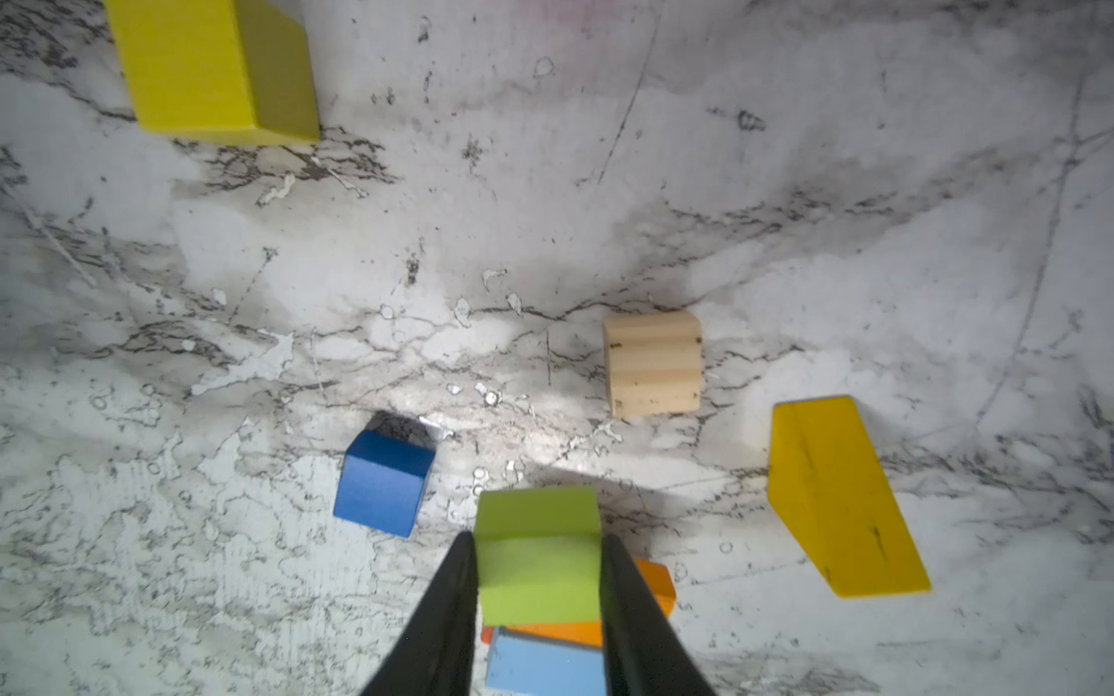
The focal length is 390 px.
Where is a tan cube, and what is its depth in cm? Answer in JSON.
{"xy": [651, 344], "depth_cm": 12.4}
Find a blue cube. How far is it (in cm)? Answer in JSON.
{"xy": [380, 486], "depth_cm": 14.2}
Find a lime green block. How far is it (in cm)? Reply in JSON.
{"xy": [535, 528], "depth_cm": 9.0}
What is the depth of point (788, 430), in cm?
14.1
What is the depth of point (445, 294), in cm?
13.6
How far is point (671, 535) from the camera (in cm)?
16.5
